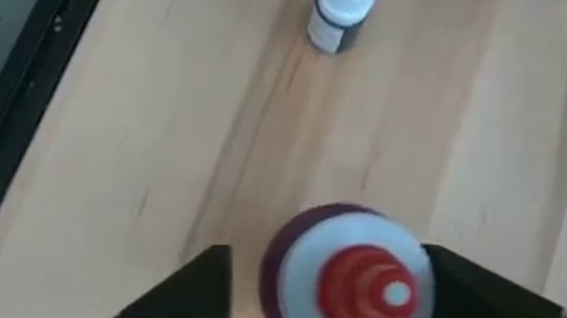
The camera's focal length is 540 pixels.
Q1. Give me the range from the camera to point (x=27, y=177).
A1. 0.187 m

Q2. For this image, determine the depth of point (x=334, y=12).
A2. 0.175 m

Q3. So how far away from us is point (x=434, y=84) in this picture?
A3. 0.203 m

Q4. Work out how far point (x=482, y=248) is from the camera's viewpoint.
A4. 0.191 m

